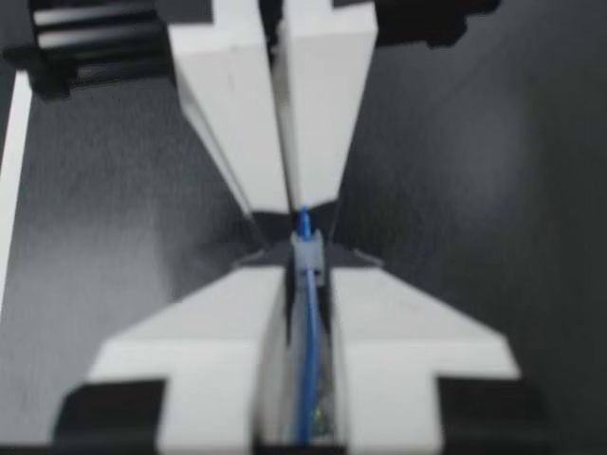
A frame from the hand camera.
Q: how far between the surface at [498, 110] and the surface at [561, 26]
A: 76mm
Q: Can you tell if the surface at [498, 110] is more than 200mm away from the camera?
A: Yes
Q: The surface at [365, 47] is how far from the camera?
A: 126mm
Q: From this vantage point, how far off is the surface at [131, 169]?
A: 320mm
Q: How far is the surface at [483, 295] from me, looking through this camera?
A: 301mm
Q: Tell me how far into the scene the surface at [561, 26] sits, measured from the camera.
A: 361mm
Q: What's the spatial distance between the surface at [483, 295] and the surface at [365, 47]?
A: 203mm
